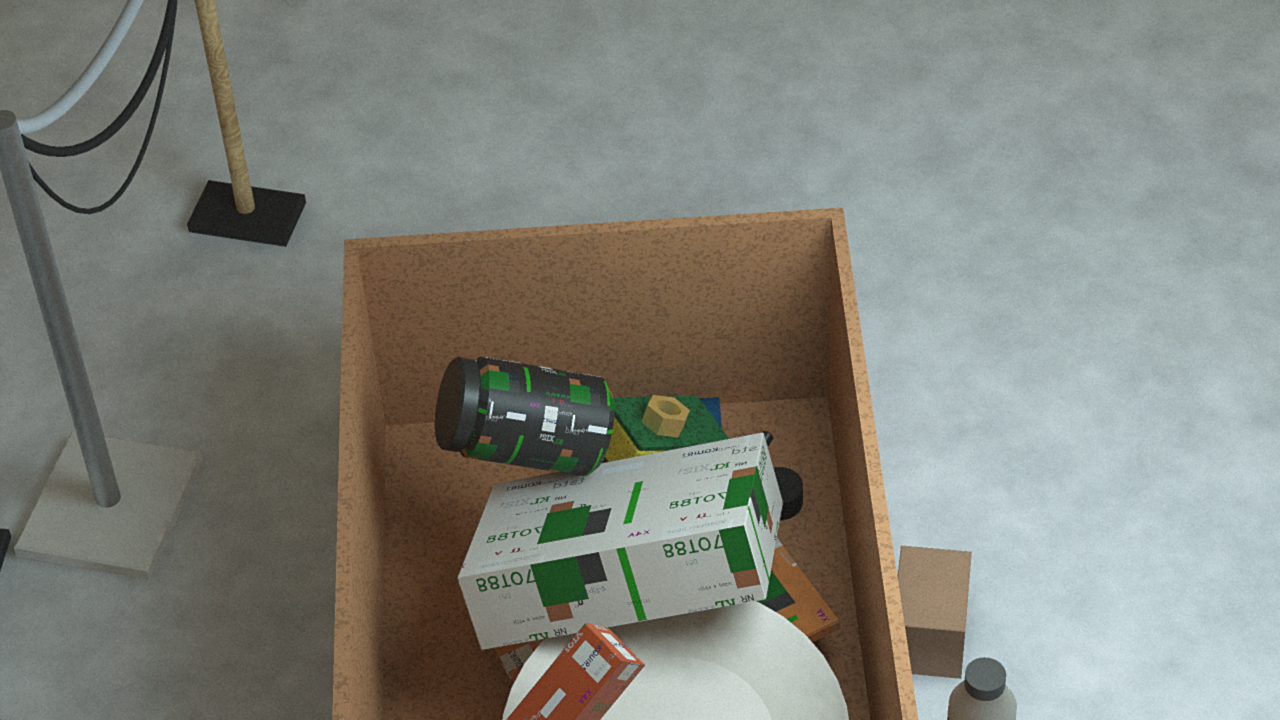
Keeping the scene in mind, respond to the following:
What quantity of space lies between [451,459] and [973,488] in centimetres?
43.9

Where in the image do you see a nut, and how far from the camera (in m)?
(665, 416), 2.205 m

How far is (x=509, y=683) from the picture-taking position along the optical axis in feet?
7.16

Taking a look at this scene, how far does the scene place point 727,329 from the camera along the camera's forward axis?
2.30 meters

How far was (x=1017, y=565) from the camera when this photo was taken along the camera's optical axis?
7.372ft

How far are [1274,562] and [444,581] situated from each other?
0.67 meters

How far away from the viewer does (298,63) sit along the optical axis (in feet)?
8.82

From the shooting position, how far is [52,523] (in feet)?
7.53

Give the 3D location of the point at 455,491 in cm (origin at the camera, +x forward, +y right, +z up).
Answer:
(231.7, -15.4, -11.0)

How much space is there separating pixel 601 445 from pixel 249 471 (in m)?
0.38

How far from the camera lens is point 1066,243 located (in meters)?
2.49

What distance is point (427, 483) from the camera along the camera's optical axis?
7.624 ft

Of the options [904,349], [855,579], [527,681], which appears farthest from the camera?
[904,349]

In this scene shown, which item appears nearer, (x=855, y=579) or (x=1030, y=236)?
(x=855, y=579)

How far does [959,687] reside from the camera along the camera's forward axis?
2044 millimetres

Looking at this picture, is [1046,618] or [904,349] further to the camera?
[904,349]

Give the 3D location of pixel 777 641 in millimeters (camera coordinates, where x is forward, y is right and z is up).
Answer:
(2068, 103, -210)

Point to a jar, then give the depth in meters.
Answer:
(524, 415), 2.091 meters

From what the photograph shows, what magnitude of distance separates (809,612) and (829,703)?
0.13 meters
